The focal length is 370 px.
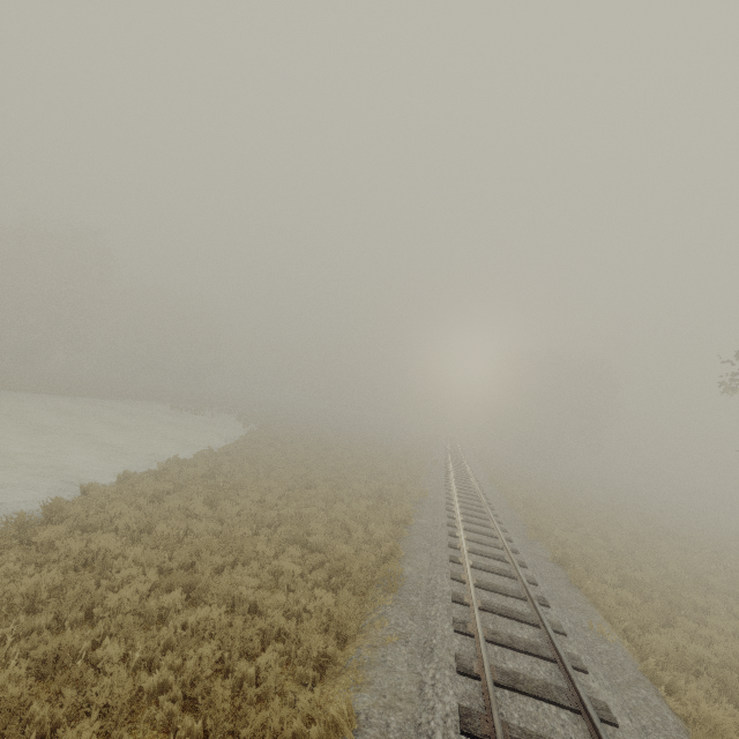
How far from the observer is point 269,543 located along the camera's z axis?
1028 centimetres

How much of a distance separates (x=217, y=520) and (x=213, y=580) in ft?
14.1

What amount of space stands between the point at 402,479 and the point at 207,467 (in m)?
12.0

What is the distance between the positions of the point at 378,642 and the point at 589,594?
27.3ft

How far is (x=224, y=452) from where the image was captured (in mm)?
20734

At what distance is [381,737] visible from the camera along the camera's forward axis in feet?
16.3

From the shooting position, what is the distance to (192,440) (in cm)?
2630

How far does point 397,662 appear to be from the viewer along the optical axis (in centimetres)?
648

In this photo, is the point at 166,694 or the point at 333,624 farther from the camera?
the point at 333,624

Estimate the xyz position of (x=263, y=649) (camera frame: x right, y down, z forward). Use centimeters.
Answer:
(-197, 523, 690)

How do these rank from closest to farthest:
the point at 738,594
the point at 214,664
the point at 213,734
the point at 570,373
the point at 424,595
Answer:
1. the point at 213,734
2. the point at 214,664
3. the point at 424,595
4. the point at 738,594
5. the point at 570,373

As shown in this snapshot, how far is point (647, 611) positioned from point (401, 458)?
75.5 ft

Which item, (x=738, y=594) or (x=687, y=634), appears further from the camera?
(x=738, y=594)

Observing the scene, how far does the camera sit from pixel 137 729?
4.94m

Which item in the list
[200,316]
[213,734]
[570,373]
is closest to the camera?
[213,734]

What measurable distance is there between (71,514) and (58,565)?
2.98m

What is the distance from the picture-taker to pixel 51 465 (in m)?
15.4

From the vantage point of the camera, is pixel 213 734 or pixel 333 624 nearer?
pixel 213 734
